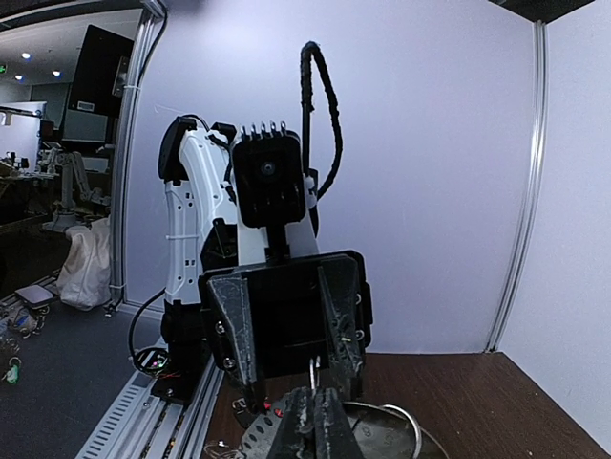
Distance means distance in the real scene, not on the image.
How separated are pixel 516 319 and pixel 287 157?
0.840m

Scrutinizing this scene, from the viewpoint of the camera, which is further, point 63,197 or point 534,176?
point 63,197

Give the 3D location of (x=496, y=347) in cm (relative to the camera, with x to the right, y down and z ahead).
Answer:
(53.1, 34.1, 77.2)

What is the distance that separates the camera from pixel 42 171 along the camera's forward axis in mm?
3006

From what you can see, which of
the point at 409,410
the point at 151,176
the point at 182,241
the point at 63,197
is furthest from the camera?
the point at 63,197

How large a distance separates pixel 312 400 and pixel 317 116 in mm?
654

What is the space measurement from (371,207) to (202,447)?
57.1 centimetres

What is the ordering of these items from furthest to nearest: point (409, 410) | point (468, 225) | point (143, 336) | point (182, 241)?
1. point (468, 225)
2. point (143, 336)
3. point (409, 410)
4. point (182, 241)

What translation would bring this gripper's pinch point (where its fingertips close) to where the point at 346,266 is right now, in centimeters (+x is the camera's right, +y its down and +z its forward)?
(1.8, -3.4, 8.0)

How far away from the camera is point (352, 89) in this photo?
2.175 ft

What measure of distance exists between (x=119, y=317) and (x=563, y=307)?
101.2cm

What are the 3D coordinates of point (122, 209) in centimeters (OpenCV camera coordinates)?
(-43.9, -4.0, 67.5)

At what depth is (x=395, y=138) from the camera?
27.05 inches

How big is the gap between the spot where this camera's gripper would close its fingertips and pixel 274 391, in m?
0.488

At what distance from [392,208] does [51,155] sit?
414.3 cm

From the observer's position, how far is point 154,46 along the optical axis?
614mm

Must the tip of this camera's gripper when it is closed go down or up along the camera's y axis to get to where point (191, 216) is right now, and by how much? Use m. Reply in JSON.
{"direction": "up", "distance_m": 0.071}

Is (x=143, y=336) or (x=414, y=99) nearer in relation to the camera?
(x=143, y=336)

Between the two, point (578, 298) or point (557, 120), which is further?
point (557, 120)

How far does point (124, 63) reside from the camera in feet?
2.278

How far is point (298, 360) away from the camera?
0.180 meters

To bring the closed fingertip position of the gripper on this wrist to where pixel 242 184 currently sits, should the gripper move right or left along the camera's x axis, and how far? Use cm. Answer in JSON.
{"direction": "left", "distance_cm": 3.7}

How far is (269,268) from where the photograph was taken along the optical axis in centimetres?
17.6

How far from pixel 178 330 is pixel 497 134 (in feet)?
2.687

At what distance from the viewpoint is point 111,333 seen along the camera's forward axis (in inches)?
22.55

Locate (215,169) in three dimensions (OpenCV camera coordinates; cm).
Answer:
(-11.3, -6.9, 37.3)

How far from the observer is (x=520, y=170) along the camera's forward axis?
2.350 ft
